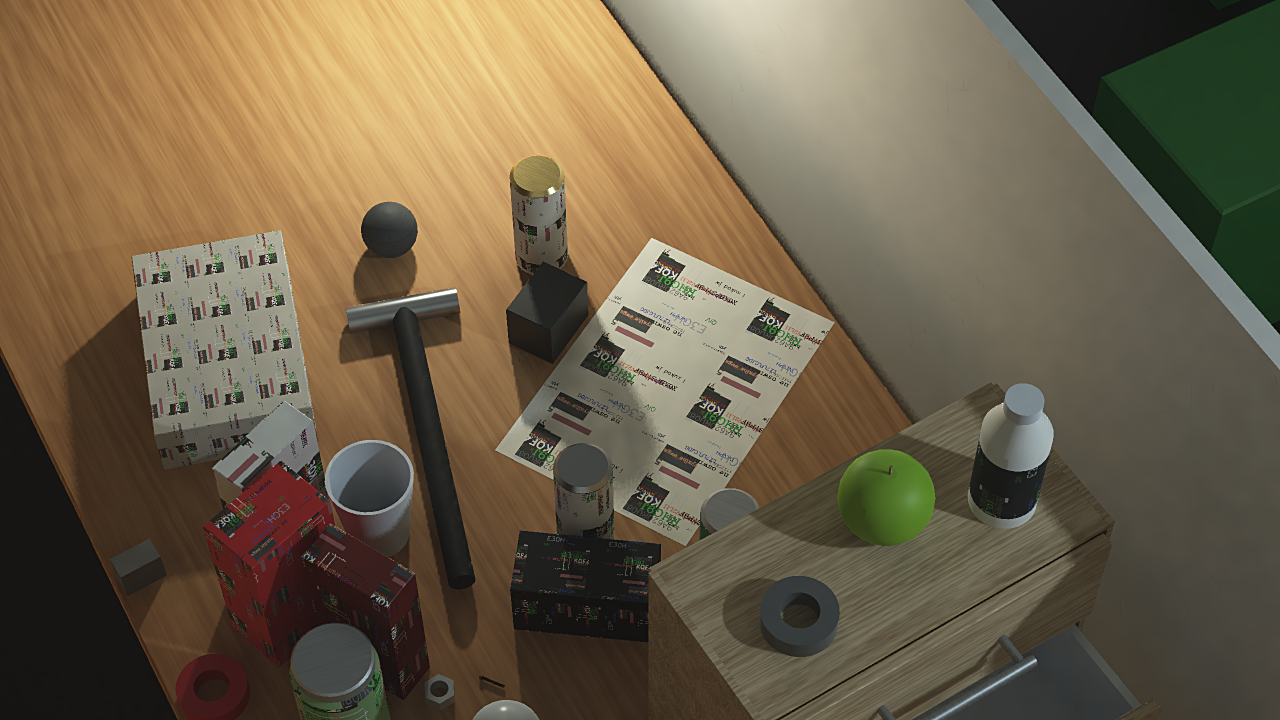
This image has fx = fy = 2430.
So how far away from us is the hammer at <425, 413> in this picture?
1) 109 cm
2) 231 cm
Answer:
2)
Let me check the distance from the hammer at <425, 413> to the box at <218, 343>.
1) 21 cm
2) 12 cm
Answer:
1)
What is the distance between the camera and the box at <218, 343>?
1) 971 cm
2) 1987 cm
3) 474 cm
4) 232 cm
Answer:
4)
